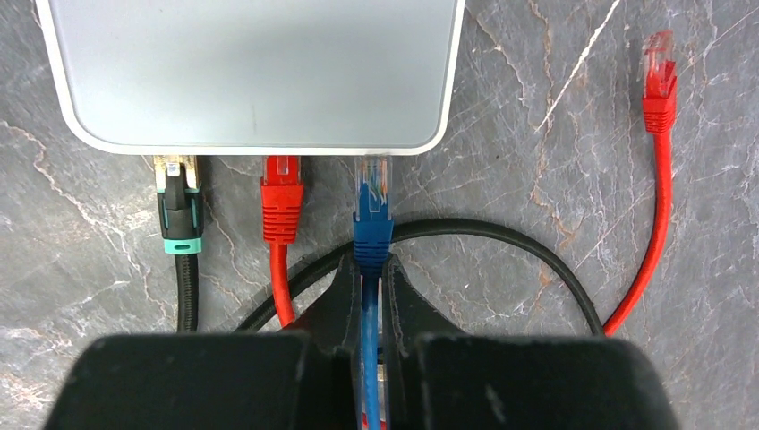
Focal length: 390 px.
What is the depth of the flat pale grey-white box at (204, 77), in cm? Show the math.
Actual size ≈ 10.1 cm
Edges: (54, 77), (454, 77)
Size in the image = 454 − 54 = 400 px
Depth = focal length × actual size ÷ size in the image = 390 × 10.1 ÷ 400 = 9.8 cm
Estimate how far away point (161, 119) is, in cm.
9.9
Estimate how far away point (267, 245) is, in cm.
14.6
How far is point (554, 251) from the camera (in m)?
0.19
